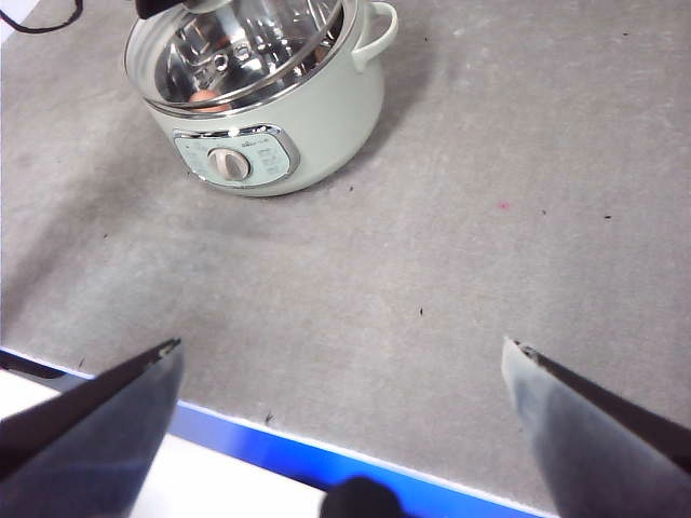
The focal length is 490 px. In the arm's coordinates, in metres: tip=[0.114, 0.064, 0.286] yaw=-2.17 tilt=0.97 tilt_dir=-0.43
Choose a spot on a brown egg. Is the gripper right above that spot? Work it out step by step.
Brown egg: pixel (214, 110)
Going straight down, the gripper lands at: (437, 494)
Offset right in the image ≈ -0.157 m
Offset up in the image ≈ 0.287 m
Image right, in the arm's axes = (cos(yaw), sin(yaw)) = (cos(-2.17), sin(-2.17)) = (-0.564, -0.826)
Image up, in the arm's axes = (-sin(yaw), cos(yaw)) = (0.826, -0.564)
Move = offset right * image right + offset up * image up = -0.157 * (-0.564, -0.826) + 0.287 * (0.826, -0.564) = (0.326, -0.032) m
New position = tip + move = (0.114, 0.064) + (0.326, -0.032) = (0.440, 0.032) m
Distance to move = sqrt(0.326^2 + (-0.032)^2) = 0.328 m
Lined up (within 0.02 m)? 0.328 >= 0.02, so no
